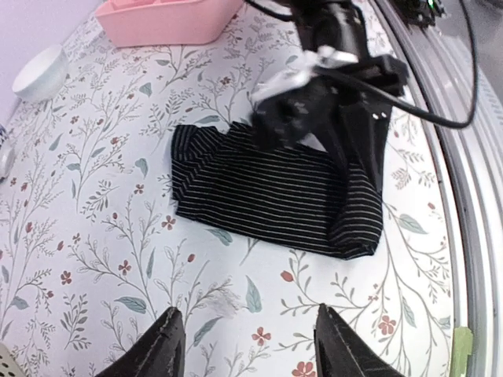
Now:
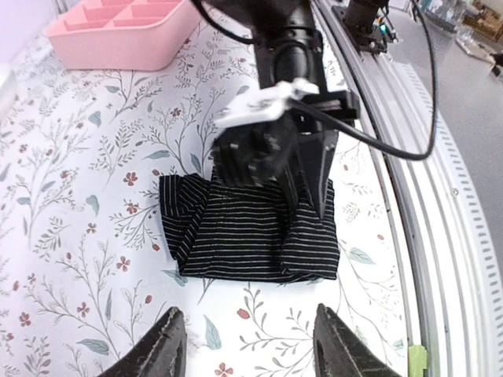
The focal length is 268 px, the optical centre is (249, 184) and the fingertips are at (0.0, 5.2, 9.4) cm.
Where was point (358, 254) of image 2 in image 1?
[408, 221]
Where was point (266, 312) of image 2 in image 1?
[311, 275]
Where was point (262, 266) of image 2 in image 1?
[309, 233]
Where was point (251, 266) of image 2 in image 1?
[297, 232]
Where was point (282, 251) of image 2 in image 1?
[329, 219]
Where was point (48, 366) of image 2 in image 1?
[83, 323]
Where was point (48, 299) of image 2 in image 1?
[91, 258]
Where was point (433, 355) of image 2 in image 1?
[479, 339]
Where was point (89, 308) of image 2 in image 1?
[131, 266]
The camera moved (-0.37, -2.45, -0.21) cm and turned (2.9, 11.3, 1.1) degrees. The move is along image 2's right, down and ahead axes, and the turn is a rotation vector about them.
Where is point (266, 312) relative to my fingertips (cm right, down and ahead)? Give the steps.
Same point in image 1: (311, 275)
Lens distortion: too large to triangulate
Depth by eye: about 21.2 cm
Right of the camera: about 1.5 cm
Down from the camera: about 10.9 cm
From the fingertips = (right, down, depth) - fingertips = (1.5, 10.9, 21.2) - (0.0, 5.2, 9.4) = (1.5, 5.7, 11.8) cm
Between the fingers? no
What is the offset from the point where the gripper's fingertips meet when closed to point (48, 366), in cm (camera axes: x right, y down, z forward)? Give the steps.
Same point in image 1: (83, 323)
Lens distortion: too large to triangulate
Depth by eye: about 16.4 cm
Right of the camera: about -19.2 cm
Down from the camera: about 17.4 cm
From the fingertips = (right, down, depth) - fingertips = (-19.2, 17.4, 16.4) - (0.0, 5.2, 9.4) = (-19.2, 12.2, 7.0) cm
Between the fingers? no
